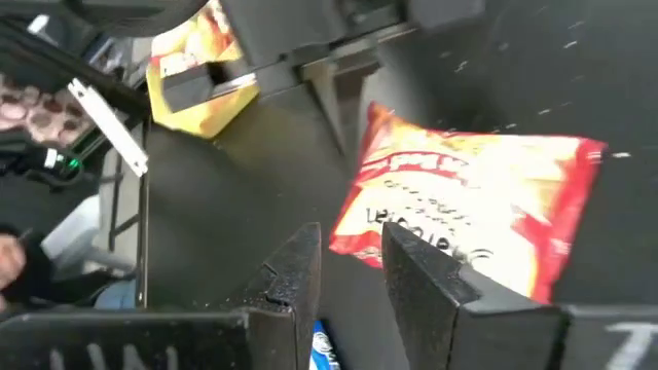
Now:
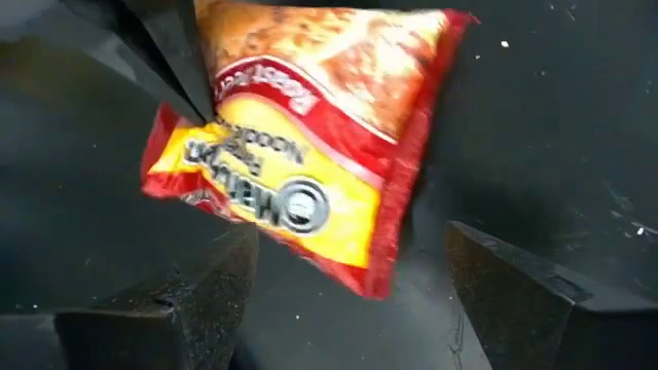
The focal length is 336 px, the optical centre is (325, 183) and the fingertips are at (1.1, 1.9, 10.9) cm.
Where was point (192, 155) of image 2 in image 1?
[370, 219]
